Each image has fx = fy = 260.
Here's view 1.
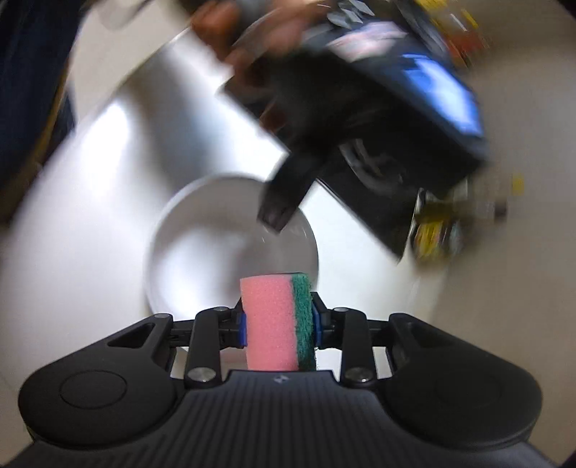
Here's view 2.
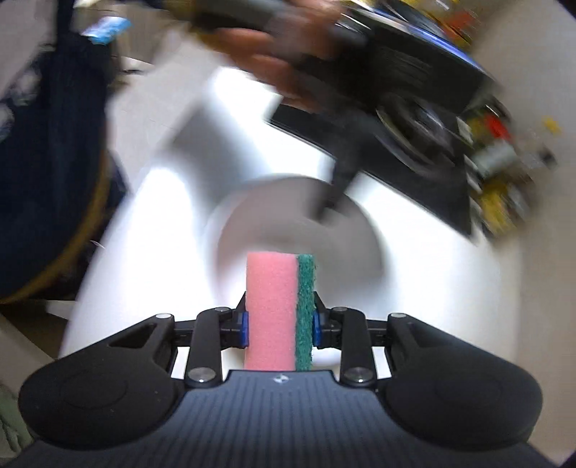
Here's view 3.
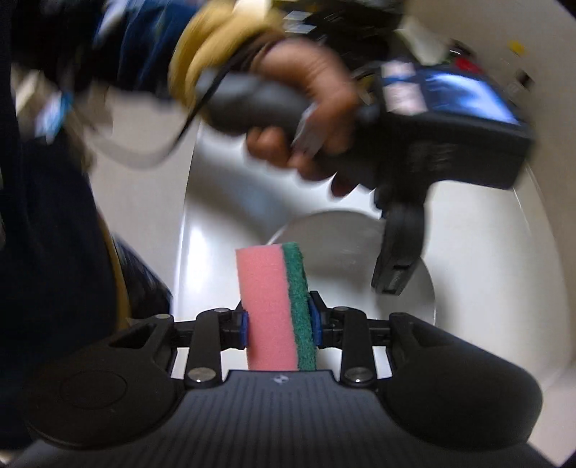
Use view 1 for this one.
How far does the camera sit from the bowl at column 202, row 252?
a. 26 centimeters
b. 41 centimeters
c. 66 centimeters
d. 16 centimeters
a. 26 centimeters
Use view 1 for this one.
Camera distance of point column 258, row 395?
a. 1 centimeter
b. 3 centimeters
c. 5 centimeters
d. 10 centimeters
c. 5 centimeters
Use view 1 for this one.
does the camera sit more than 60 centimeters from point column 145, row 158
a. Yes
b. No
b. No
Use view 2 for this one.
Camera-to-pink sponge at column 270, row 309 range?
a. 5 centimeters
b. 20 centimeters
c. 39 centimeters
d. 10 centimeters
d. 10 centimeters
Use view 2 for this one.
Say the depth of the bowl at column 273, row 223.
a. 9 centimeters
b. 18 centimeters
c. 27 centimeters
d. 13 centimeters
c. 27 centimeters
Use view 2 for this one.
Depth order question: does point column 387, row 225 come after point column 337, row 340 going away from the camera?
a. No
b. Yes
b. Yes
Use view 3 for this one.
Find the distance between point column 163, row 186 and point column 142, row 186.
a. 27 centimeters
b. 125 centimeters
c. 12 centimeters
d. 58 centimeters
c. 12 centimeters
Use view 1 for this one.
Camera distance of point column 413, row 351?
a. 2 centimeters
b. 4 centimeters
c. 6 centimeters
c. 6 centimeters
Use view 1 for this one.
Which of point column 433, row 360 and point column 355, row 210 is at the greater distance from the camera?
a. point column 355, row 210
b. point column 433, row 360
a. point column 355, row 210
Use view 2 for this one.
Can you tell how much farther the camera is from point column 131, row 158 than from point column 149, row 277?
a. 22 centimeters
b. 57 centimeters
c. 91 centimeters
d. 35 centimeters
c. 91 centimeters
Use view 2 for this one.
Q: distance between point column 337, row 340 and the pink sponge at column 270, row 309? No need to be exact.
3 centimeters.
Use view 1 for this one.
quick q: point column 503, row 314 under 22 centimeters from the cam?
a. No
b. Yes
a. No
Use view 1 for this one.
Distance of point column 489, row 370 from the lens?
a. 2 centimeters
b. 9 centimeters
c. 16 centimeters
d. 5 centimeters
d. 5 centimeters
